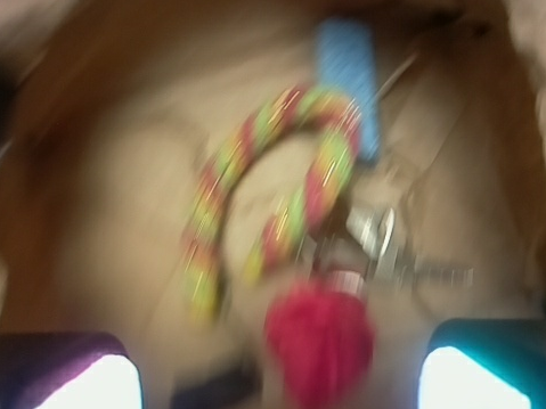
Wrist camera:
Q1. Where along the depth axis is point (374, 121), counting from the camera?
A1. 0.194 m

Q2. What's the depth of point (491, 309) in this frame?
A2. 0.182 m

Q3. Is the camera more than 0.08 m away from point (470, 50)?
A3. yep

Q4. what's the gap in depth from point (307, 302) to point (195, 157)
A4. 0.033 m

